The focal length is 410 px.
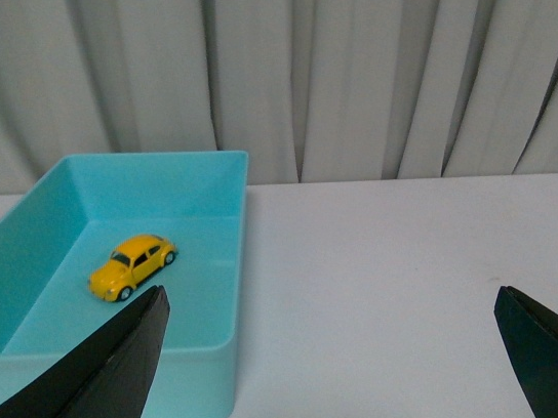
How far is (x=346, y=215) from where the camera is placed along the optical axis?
61.6cm

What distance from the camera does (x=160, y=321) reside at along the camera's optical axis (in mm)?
97

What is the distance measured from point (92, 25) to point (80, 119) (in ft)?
0.410

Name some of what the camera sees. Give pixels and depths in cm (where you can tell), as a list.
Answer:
- white table [422, 299]: 44.8 cm
- turquoise bin [229, 258]

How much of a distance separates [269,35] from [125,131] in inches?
9.92

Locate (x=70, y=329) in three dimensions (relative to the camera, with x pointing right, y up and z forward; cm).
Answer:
(-21.3, -12.3, 42.1)

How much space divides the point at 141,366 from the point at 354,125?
1.844 feet

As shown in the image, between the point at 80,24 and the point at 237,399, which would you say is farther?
the point at 80,24

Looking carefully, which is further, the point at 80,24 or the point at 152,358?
the point at 80,24

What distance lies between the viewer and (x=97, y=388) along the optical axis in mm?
72

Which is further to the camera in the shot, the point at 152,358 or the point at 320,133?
the point at 320,133

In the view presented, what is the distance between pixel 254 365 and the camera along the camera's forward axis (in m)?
0.380

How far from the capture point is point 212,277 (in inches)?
18.71

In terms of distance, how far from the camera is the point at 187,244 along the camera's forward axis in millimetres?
535

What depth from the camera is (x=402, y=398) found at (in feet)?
1.155

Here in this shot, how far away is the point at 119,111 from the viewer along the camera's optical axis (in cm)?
58.8

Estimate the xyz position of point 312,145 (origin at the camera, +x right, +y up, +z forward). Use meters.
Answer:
(0.051, 0.096, 0.624)

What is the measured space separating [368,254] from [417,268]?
0.209 feet
